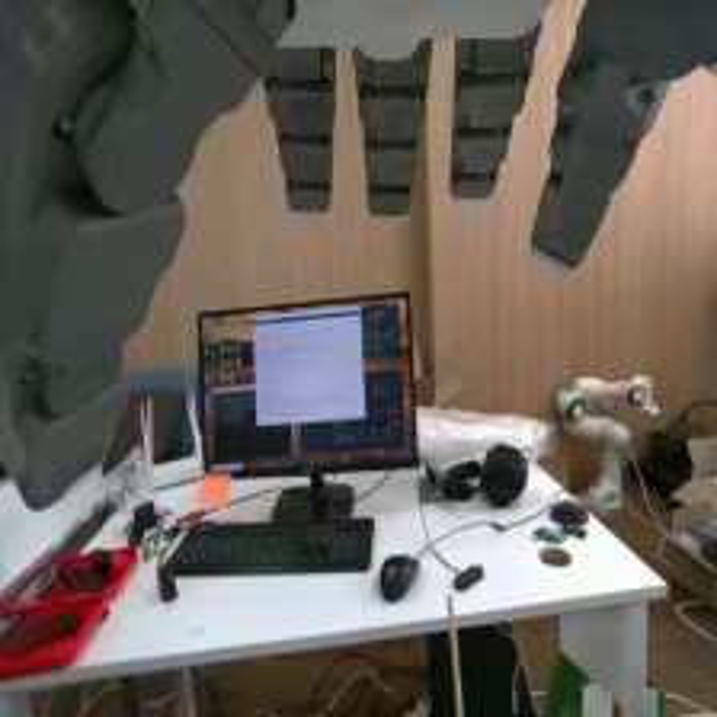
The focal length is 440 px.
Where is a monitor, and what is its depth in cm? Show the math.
Location: (321, 385)
Edge pixels: (203, 393), (411, 382)
Span in pixels = √((411 − 203)² + (393 − 382)²) = 208 px
Real span ≈ 50.9 cm
Distance from the camera = focal length × real span ÷ span in pixels = 440 × 50.9 ÷ 208 = 107.7 cm
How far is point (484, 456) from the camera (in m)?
1.13
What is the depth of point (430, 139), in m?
2.42
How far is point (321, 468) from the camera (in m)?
1.05
